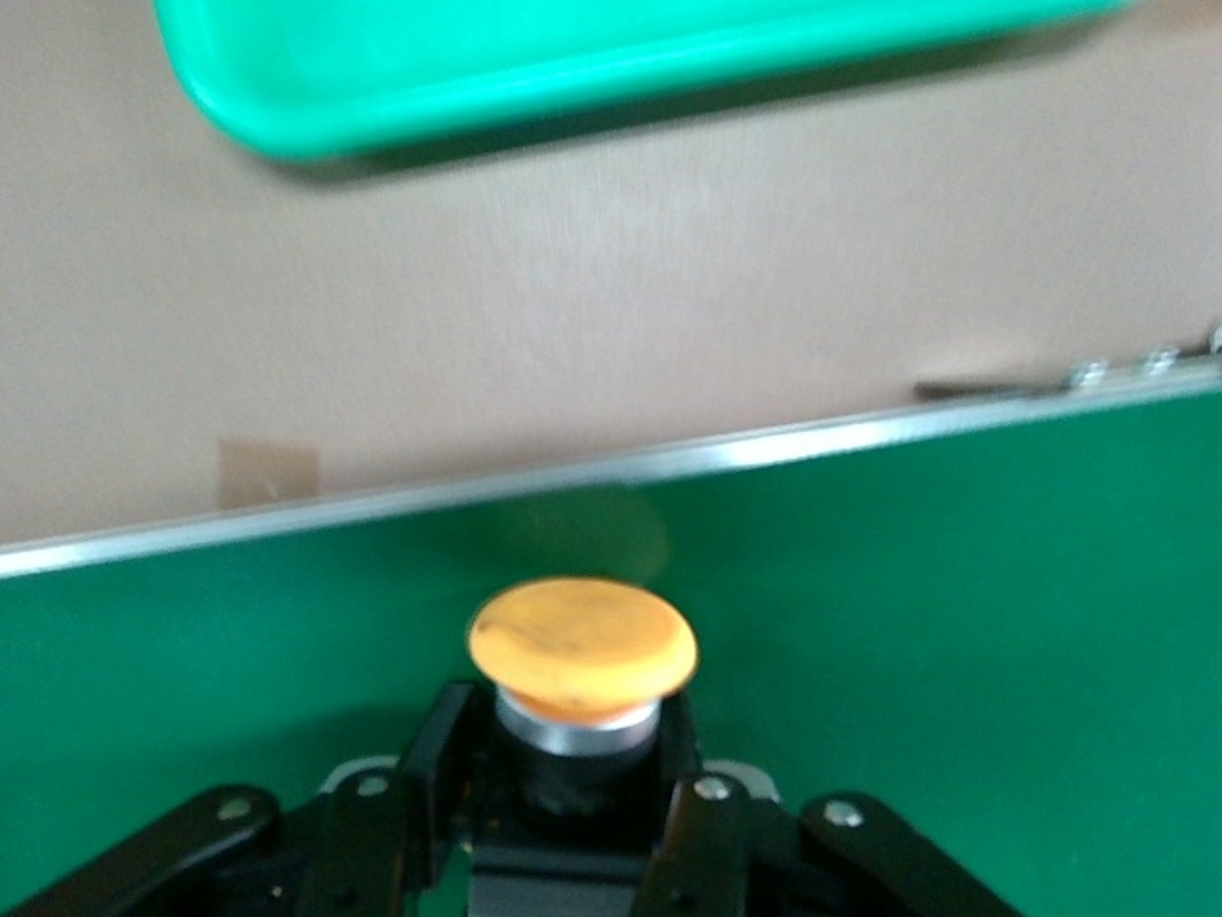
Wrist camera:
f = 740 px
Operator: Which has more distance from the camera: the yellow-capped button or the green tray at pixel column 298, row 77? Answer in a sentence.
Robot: The green tray is further.
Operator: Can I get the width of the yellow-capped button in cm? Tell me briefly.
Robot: About 3.8cm.
